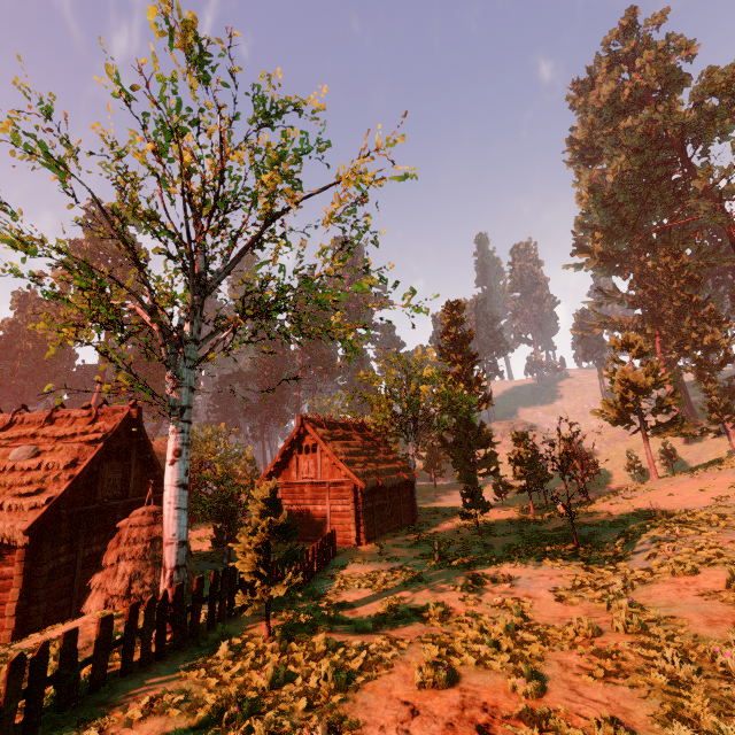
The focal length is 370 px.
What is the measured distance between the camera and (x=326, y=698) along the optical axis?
6.21m

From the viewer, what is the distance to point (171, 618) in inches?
338

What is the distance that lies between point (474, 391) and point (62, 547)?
36.0m

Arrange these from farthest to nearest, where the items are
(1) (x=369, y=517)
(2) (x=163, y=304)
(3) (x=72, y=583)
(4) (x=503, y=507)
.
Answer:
(4) (x=503, y=507)
(1) (x=369, y=517)
(3) (x=72, y=583)
(2) (x=163, y=304)

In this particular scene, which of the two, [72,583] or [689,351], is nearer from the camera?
[72,583]

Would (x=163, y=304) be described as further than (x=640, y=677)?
Yes

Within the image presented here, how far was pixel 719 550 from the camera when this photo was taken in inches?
440

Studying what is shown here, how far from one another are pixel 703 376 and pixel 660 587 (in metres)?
46.1

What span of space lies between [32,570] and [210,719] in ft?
33.6

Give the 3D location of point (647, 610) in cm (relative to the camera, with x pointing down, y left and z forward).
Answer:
(566, -652, 857)

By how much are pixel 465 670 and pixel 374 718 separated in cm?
223

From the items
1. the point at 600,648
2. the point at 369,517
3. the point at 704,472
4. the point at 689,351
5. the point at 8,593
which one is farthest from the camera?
the point at 689,351

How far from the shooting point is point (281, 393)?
238ft

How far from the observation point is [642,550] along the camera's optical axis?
537 inches

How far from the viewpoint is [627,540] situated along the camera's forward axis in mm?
15352

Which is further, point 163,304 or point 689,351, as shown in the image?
point 689,351

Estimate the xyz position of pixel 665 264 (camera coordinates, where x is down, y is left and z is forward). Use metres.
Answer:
(-13.45, -39.00, 48.09)

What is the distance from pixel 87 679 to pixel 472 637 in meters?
7.75

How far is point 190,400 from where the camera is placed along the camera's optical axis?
35.8 feet

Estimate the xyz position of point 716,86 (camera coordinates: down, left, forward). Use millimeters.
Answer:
(-31255, -38797, 40906)

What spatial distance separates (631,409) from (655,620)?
26.1 m

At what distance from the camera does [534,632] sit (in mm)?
8406

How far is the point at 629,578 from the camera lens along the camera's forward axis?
37.4 feet
